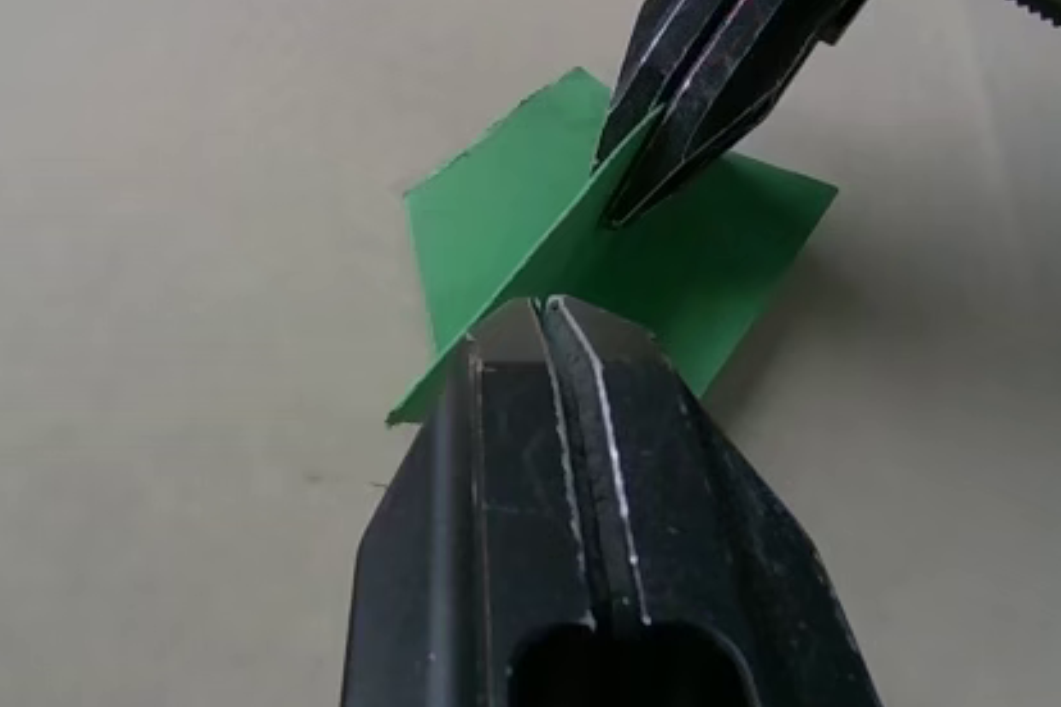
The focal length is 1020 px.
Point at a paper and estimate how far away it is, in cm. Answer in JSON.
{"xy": [508, 219], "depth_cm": 21.3}
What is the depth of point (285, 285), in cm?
18.9
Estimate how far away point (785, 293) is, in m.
0.221
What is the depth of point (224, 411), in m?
0.169
